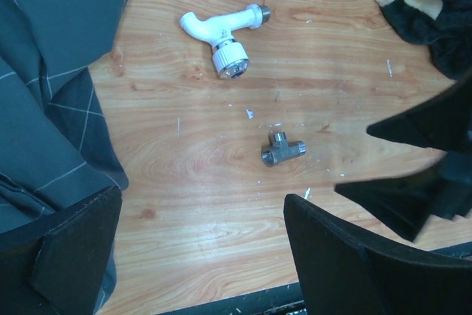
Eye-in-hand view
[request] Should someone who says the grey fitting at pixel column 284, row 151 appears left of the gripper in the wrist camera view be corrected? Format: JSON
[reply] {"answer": "yes"}
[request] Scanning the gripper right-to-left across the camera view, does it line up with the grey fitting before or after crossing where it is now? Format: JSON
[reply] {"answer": "before"}
